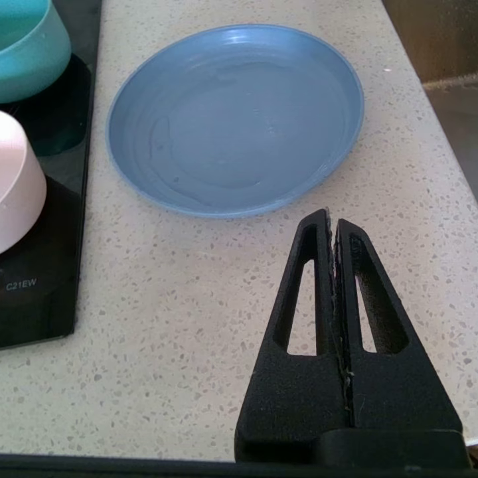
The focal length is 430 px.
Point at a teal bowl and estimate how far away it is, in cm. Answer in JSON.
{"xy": [3, 65], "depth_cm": 34.0}
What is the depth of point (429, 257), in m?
0.289
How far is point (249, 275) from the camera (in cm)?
29.1
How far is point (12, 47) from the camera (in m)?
0.338
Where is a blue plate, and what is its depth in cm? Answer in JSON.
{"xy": [236, 111], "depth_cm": 36.2}
